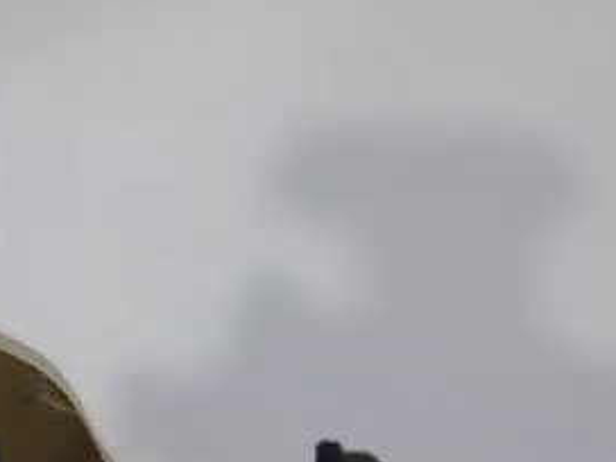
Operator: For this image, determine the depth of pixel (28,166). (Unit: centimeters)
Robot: 39.5
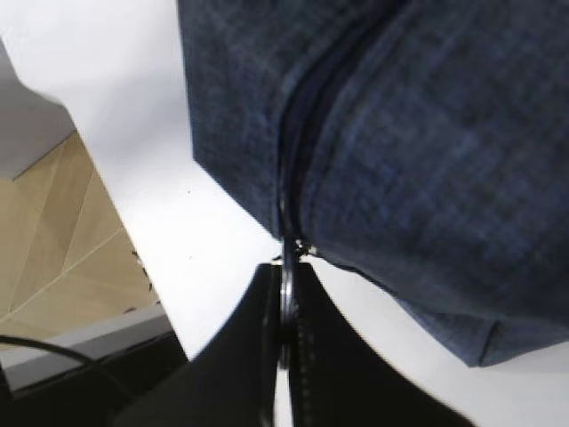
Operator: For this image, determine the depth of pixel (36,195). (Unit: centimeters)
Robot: 137.9
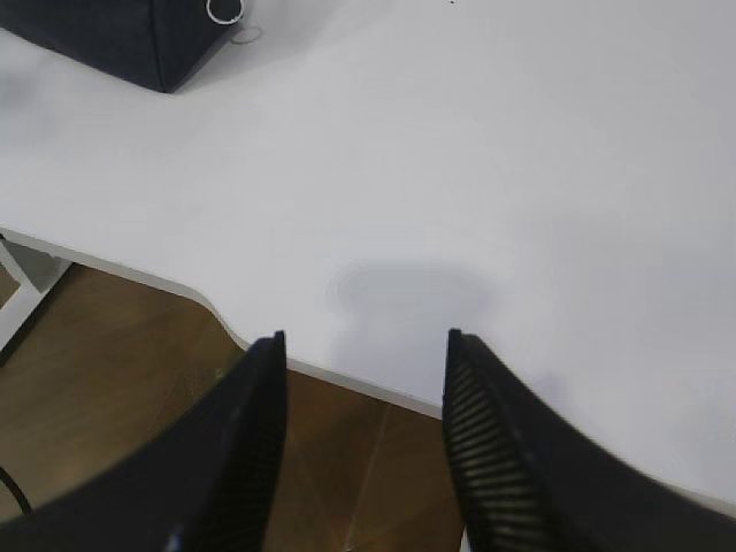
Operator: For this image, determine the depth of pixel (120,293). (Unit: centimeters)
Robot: 129.2
